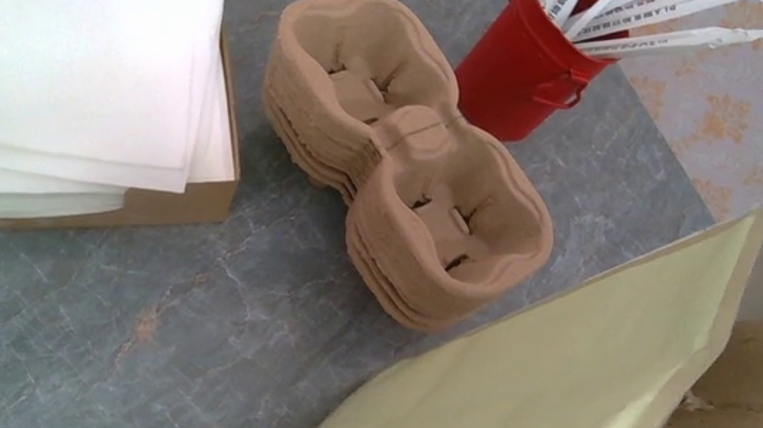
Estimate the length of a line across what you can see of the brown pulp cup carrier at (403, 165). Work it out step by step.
Real size ≈ 21.0 cm
Edge pixels: (295, 3), (493, 299)
Apparent size = sqrt((493 - 295)^2 + (299 - 3)^2) = 356 px
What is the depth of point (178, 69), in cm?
33.4
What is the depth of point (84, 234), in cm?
33.6
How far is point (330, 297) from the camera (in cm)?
38.5
